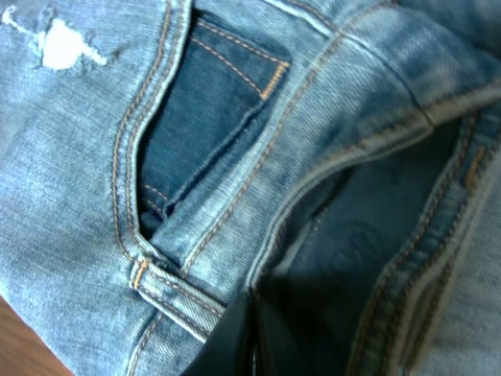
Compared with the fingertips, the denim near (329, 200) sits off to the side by 23 millimetres to the right.
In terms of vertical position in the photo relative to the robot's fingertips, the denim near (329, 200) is further up.
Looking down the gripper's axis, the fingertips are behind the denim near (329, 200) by 18 millimetres.
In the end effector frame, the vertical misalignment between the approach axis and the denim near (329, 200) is 26 millimetres up.
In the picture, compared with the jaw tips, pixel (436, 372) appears lower.
